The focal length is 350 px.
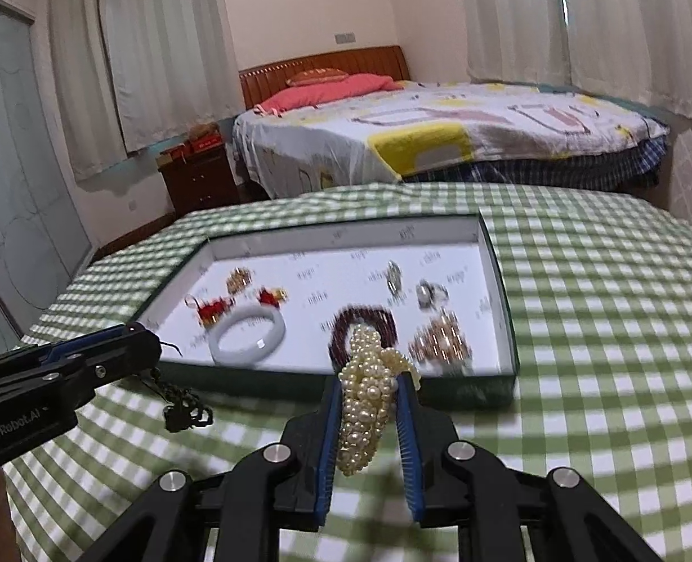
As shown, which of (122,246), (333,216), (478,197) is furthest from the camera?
(122,246)

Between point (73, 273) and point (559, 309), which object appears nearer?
point (559, 309)

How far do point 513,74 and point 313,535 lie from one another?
7.025ft

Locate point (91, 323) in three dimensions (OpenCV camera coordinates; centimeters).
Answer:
(-35.1, 5.2, 37.6)

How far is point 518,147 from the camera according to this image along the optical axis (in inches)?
26.89

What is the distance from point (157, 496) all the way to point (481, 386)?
167 millimetres

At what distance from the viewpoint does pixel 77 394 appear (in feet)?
0.322

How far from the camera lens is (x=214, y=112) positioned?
213.0 centimetres

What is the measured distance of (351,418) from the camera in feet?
0.358

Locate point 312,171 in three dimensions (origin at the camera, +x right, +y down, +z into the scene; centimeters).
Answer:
(-9.2, -29.1, 88.6)

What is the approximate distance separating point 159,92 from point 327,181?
1982mm

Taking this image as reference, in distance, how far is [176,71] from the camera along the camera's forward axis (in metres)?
1.872

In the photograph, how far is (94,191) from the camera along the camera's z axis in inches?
79.60

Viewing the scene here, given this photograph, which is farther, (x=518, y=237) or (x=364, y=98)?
(x=364, y=98)

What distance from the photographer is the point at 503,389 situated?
17.2 cm

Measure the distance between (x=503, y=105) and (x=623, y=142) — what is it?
46.2 cm

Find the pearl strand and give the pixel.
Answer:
(369, 395)

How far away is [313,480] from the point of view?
0.220 feet
